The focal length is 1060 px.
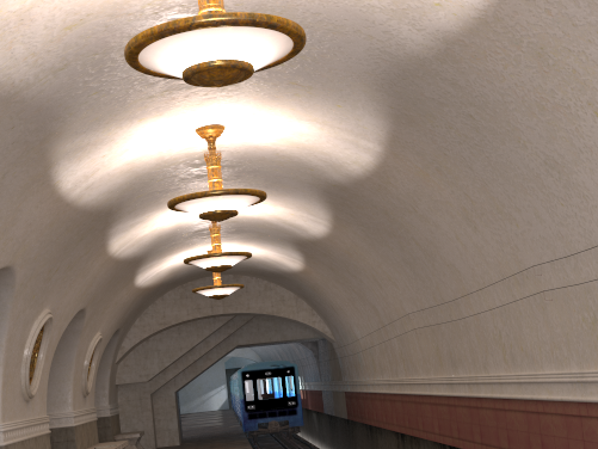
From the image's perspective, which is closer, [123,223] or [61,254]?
[61,254]

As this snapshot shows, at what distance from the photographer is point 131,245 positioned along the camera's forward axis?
52.5 feet

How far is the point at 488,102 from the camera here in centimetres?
783

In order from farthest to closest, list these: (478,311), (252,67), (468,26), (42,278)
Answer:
(42,278) > (478,311) > (468,26) > (252,67)

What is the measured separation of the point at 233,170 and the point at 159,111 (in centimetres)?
326

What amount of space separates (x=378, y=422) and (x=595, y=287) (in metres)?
12.8

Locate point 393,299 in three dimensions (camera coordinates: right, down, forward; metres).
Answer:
(1.42, 1.13, 16.01)

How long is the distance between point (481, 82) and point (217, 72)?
2.52m

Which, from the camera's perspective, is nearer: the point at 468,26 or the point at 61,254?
the point at 468,26

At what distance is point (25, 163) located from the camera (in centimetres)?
893

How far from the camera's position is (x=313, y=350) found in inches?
1240

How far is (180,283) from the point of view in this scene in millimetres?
24511

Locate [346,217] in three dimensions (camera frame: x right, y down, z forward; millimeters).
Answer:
(630, -80, 14158)

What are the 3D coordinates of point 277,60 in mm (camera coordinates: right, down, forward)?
(-127, -939, 6186)

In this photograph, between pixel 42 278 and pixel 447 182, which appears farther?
pixel 42 278

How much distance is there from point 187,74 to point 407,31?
218 cm

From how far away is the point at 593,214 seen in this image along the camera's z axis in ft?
25.2

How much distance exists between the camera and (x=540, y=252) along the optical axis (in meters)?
9.09

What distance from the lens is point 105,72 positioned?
8145 mm

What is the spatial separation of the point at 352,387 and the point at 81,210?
13217 mm

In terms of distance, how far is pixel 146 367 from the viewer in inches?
1001

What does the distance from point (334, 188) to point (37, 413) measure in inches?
209

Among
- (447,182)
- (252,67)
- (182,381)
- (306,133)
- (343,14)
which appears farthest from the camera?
(182,381)
